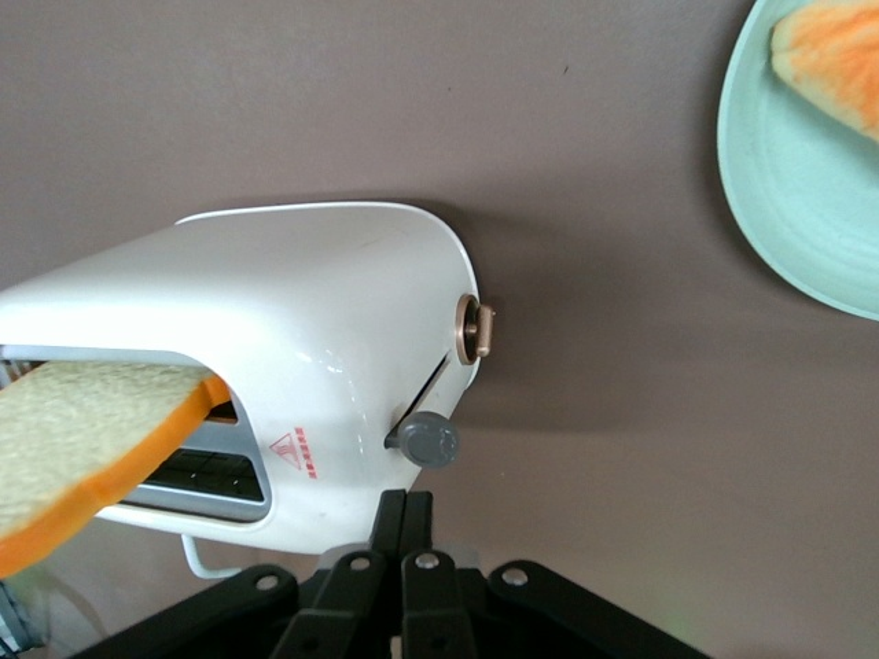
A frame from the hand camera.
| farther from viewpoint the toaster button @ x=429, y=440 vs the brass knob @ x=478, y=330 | the brass knob |
